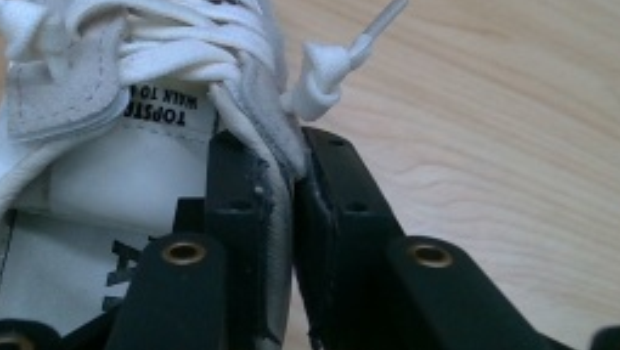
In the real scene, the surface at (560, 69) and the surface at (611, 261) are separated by eight centimetres, point to point.
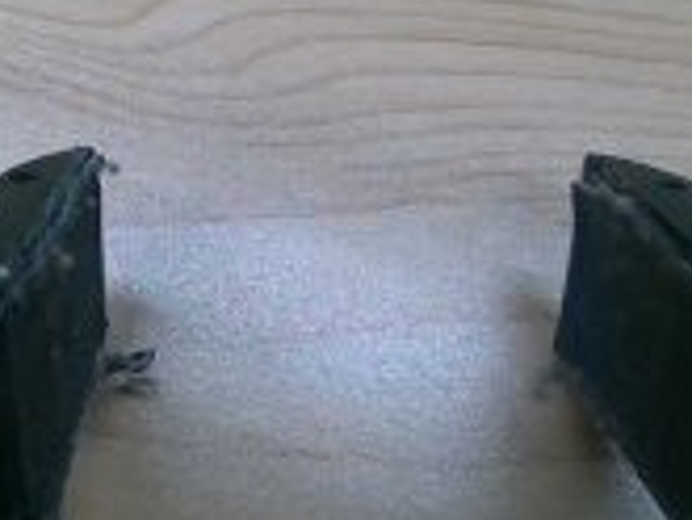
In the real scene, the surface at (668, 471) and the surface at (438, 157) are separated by five centimetres, point to point.
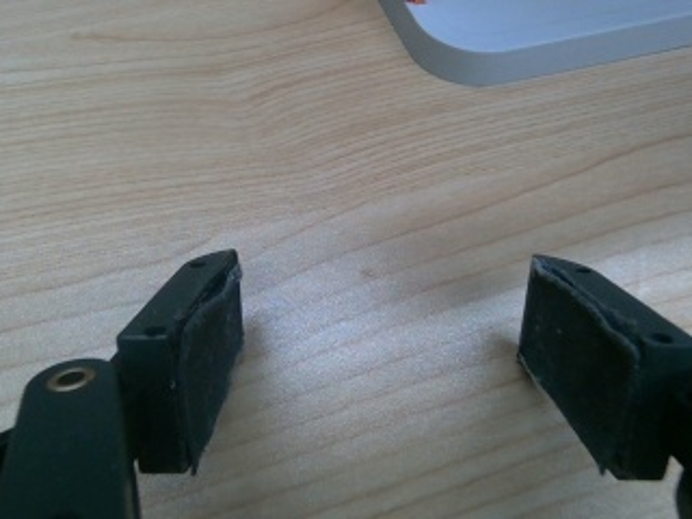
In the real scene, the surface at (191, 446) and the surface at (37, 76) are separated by fourteen centimetres, point to point.
